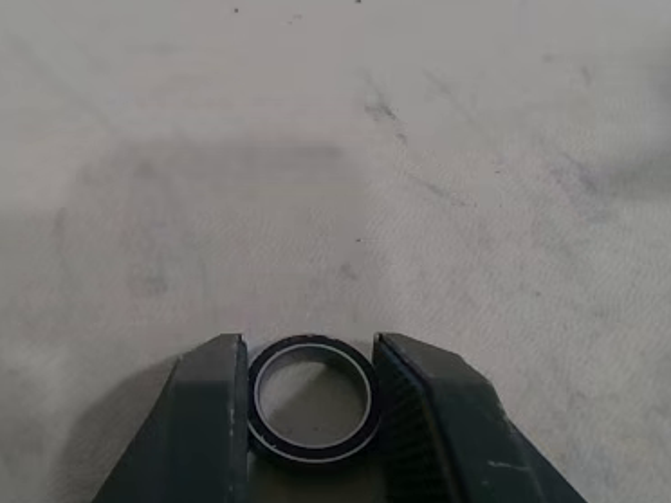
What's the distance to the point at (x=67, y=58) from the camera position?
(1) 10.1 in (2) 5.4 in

(2) 5.4 in

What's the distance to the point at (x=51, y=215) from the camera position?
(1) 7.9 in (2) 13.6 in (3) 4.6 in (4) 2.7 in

(3) 4.6 in

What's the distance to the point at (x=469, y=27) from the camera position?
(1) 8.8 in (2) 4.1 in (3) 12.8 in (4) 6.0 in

(4) 6.0 in

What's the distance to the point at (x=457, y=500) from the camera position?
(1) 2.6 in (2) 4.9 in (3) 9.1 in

(1) 2.6 in

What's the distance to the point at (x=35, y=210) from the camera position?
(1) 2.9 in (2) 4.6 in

(2) 4.6 in

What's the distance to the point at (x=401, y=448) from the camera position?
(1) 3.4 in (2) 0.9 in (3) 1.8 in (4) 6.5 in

(1) 3.4 in

